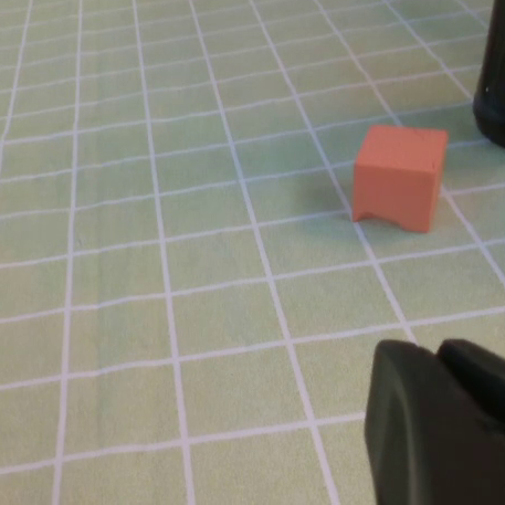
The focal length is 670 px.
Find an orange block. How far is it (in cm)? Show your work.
Position in the image: (399, 162)
Opposite edges: (389, 220), (405, 127)
Span in pixels = √((405 − 389)² + (220 − 127)²) = 94 px
True span ≈ 4.5 cm
Depth = focal length × true span ÷ span in pixels = 670 × 4.5 ÷ 94 = 32.1 cm
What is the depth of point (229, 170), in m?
0.377
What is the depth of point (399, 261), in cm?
30.5
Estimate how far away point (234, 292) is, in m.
0.306
